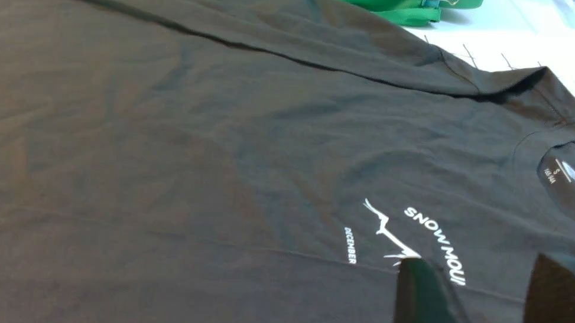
I'm trying to tell which is farther from the camera, the point at column 251, row 65 or the point at column 417, row 228. Answer in a sentence.
Of the pair the point at column 251, row 65 and the point at column 417, row 228, the one farther out is the point at column 251, row 65.

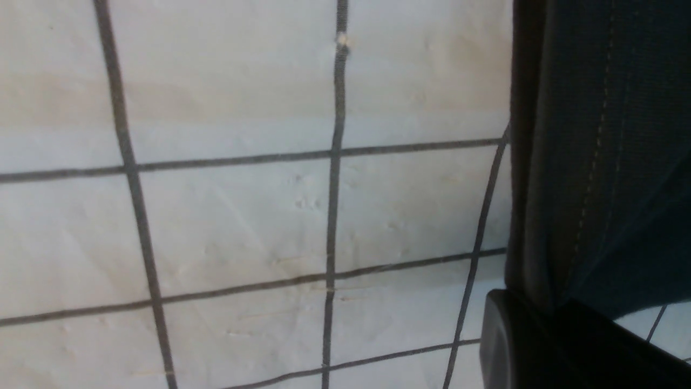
I'm trying to tell which is farther from the camera, the point at column 471, row 222 or the point at column 302, row 130. Answer in a sentence.
Of the pair the point at column 471, row 222 and the point at column 302, row 130, the one farther out is the point at column 471, row 222.

